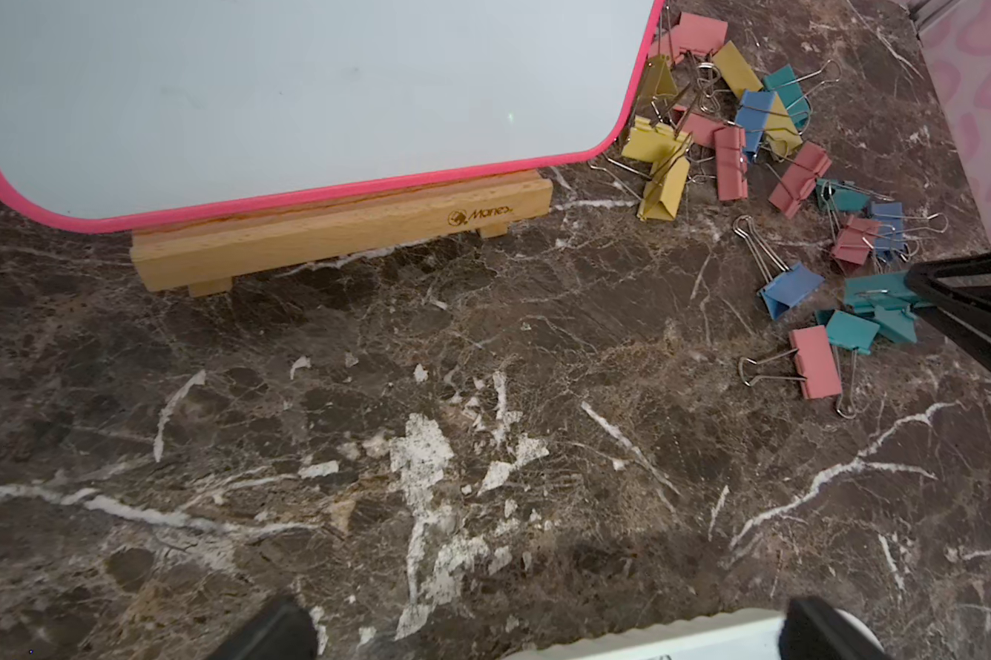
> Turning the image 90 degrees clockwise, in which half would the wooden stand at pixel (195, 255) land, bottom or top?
top
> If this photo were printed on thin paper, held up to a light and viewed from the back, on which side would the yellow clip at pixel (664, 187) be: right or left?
left
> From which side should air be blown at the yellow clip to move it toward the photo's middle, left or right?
right
